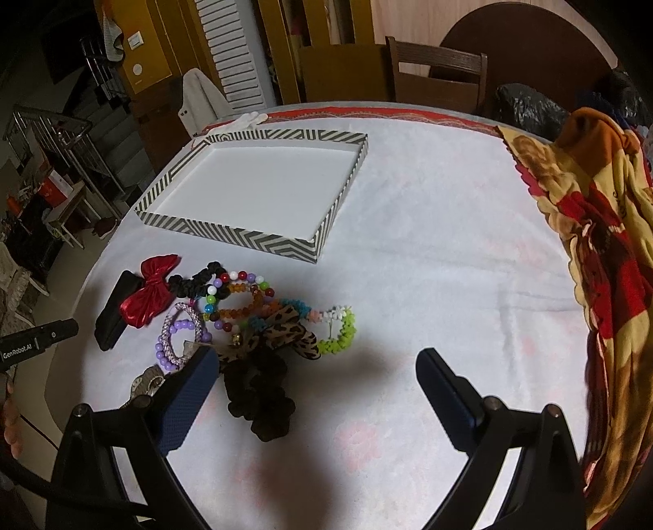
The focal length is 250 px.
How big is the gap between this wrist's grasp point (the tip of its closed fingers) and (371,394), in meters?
0.09

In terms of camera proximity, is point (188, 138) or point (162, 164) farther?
point (162, 164)

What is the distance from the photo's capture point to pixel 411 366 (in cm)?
19.1

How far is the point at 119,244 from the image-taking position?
0.34 m

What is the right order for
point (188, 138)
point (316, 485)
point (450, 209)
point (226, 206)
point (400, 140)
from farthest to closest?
point (188, 138) > point (400, 140) > point (226, 206) > point (450, 209) > point (316, 485)

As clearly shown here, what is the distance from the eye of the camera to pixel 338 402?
0.607ft

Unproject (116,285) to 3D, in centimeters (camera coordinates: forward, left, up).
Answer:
(25.5, 26.3, -0.9)

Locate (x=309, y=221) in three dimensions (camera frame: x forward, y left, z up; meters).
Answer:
(0.289, 0.007, 0.067)

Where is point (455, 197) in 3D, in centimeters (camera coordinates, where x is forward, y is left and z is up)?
(28.6, -18.8, 10.9)

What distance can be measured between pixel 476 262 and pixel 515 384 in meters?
0.14

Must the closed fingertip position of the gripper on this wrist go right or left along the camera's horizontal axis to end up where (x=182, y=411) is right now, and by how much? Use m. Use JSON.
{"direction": "left", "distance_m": 0.049}

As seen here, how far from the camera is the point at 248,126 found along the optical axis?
0.47 m

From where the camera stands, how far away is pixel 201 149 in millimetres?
417

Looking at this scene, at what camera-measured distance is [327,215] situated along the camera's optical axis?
0.837ft

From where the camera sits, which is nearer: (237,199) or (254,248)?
(254,248)

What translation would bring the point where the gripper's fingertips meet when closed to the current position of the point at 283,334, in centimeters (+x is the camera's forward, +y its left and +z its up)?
(5.2, 2.5, -0.5)

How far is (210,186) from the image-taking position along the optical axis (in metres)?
0.37

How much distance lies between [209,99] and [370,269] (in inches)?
40.37

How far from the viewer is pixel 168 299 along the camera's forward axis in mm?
240

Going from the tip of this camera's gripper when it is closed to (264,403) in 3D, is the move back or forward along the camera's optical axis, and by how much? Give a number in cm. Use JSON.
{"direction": "forward", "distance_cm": 4.5}

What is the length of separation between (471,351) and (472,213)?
182 millimetres

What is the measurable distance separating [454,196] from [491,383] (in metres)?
0.24

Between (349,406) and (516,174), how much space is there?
1.474 feet

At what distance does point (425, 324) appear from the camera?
0.21 meters

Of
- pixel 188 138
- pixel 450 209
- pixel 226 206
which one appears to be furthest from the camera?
pixel 188 138

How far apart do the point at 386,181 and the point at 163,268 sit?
0.31m
